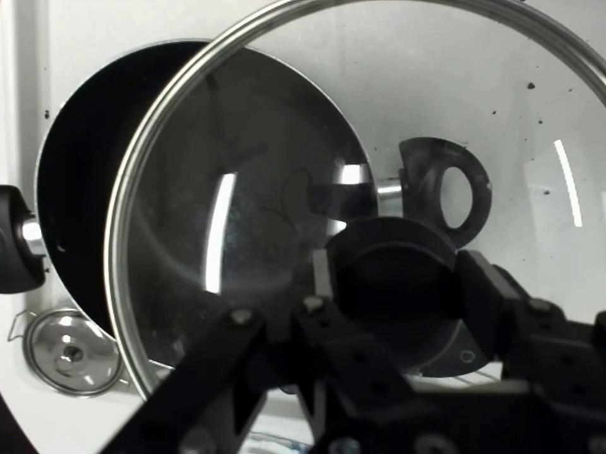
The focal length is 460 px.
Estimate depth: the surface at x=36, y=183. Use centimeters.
It's roughly 32.7 cm from the lens.
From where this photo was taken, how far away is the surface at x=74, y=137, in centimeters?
It's about 34.5 cm away.
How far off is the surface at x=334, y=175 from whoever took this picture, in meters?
About 0.239 m.
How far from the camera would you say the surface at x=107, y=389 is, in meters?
0.450 m or so.
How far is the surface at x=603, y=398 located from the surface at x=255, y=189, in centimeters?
That's roughly 18.0 cm.
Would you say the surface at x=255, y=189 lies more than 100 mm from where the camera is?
Yes.
